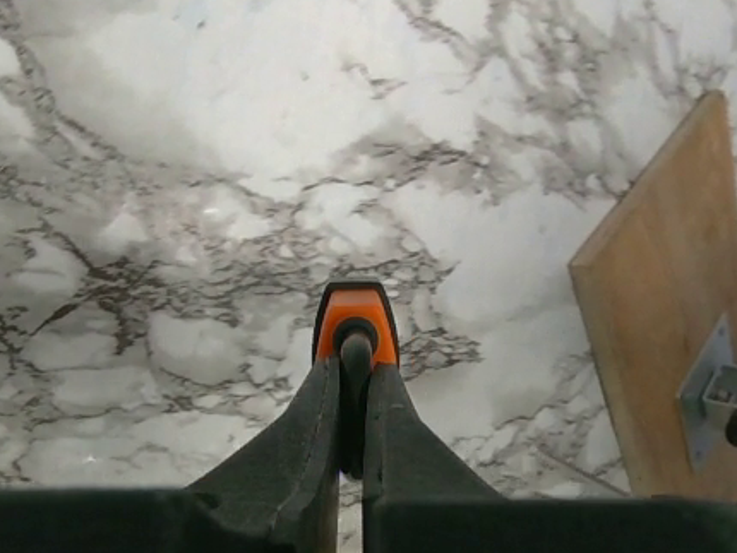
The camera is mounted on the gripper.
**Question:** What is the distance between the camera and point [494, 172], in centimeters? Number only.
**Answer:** 34

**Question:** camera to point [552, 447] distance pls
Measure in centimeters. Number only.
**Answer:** 42

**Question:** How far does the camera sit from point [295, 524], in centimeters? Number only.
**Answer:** 6

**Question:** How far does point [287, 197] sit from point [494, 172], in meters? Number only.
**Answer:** 0.13

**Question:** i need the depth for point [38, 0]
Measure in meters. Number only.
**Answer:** 0.19

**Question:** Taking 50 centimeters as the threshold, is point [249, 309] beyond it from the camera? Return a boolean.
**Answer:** false

